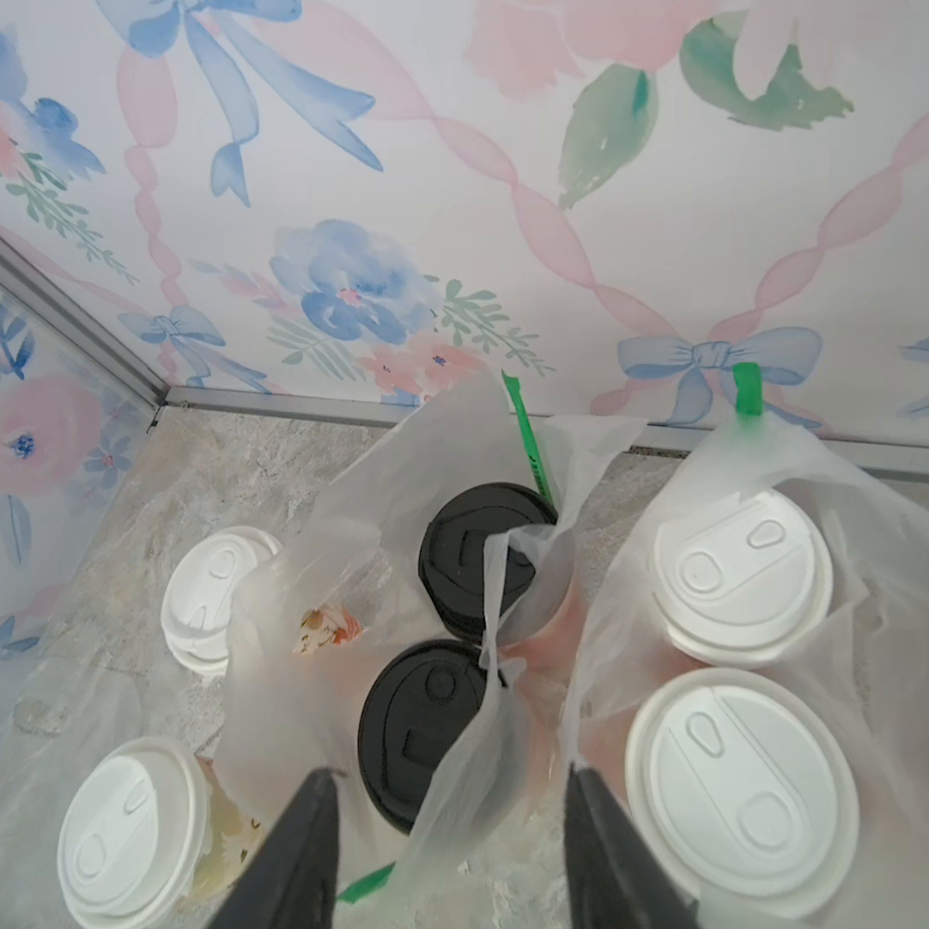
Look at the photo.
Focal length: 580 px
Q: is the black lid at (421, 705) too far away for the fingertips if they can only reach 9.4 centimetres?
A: yes
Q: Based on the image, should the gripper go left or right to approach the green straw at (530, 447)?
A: right
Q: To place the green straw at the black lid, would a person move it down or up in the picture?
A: down
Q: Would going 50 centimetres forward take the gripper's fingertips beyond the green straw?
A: yes
